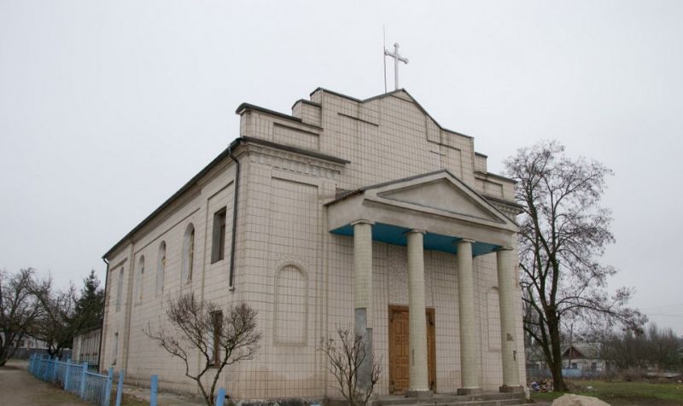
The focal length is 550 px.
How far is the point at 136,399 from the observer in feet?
58.4

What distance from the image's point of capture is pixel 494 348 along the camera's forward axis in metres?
20.7

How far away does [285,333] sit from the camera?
51.9 feet

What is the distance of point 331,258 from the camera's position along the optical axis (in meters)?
17.2

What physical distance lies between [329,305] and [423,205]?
4.29 metres

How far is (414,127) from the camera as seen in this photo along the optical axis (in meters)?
21.0

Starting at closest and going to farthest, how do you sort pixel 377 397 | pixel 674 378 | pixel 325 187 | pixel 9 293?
pixel 377 397 → pixel 325 187 → pixel 674 378 → pixel 9 293

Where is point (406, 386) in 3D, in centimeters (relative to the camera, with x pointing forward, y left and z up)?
(1777, -212, -597)

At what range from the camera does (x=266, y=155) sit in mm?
16766

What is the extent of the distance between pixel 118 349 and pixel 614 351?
56.8m

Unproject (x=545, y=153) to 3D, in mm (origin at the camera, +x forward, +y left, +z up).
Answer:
(28906, -10802, 2593)

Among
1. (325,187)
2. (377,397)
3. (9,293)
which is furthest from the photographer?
(9,293)

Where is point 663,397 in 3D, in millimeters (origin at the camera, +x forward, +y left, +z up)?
(24359, -14348, -8685)

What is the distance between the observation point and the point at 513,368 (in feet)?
61.5

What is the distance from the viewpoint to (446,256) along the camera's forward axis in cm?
2042

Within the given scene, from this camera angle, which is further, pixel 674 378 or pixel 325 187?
pixel 674 378

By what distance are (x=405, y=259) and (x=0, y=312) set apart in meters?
43.5

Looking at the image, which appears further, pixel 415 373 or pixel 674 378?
pixel 674 378

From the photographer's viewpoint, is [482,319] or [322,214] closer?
[322,214]

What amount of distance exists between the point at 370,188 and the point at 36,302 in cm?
4619

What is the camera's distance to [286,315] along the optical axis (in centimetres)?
1598

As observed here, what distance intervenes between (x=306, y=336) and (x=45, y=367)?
1852 centimetres

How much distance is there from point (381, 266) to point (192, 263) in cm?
785
